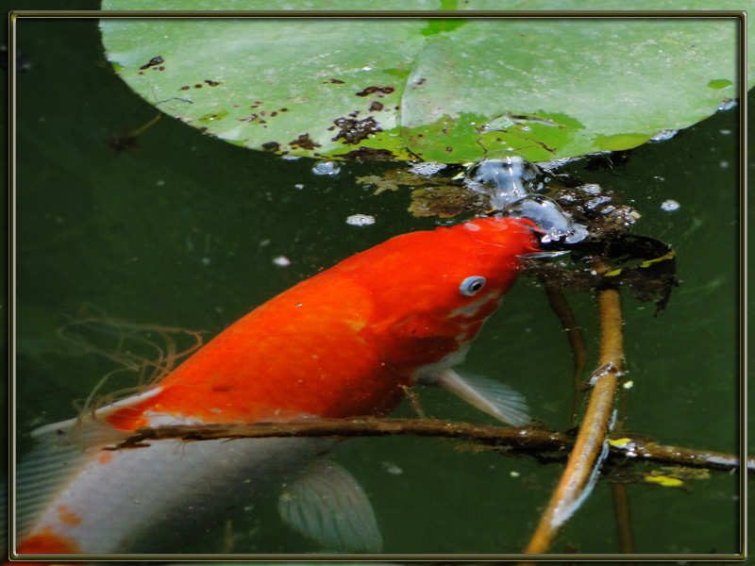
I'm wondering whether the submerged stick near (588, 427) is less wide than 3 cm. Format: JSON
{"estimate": true}
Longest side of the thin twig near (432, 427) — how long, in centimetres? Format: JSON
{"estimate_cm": 38.2}
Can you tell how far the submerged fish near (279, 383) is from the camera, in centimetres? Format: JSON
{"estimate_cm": 52.6}
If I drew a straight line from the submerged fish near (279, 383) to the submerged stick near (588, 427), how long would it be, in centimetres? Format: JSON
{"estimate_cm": 18.4}
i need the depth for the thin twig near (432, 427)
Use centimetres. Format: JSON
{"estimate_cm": 51.9}
